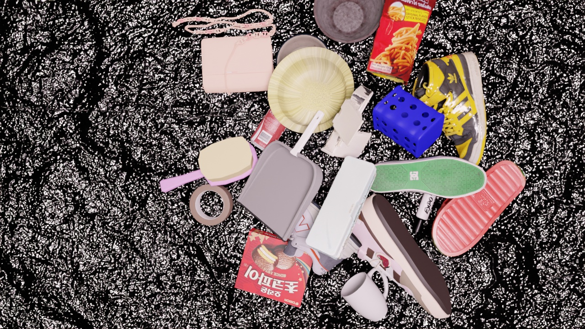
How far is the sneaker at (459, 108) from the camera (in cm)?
86.4
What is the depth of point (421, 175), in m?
0.834
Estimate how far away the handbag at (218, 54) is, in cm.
86.1
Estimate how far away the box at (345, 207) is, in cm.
81.6
